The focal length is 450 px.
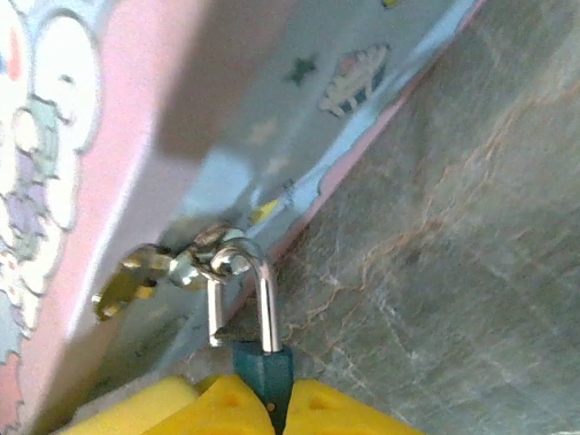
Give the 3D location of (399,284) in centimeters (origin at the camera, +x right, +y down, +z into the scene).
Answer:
(3.0, 1.8, 12.2)

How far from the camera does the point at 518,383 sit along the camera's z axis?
0.107 m

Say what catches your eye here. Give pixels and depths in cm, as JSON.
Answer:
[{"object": "padlock", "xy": [260, 367], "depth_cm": 8.4}, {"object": "tin", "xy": [141, 101], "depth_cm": 5.9}, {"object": "worktop", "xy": [486, 250], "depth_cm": 10.6}]

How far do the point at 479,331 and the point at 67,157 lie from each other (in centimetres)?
9.9

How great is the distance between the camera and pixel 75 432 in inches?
3.81

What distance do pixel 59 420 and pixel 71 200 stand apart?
0.078 meters

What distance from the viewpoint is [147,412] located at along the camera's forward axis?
0.325 feet

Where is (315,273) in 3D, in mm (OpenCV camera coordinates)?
(8, 18, 140)

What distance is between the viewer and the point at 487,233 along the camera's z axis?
0.106 meters

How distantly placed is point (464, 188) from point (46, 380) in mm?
106

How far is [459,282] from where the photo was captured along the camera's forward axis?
11.2 centimetres

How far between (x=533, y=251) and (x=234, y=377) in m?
0.071

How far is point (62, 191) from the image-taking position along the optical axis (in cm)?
7.6

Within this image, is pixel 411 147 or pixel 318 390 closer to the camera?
pixel 318 390

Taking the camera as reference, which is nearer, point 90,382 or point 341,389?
point 90,382

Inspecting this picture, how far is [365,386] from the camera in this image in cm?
13.5

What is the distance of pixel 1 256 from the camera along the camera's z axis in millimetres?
100

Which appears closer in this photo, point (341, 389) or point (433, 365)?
point (433, 365)
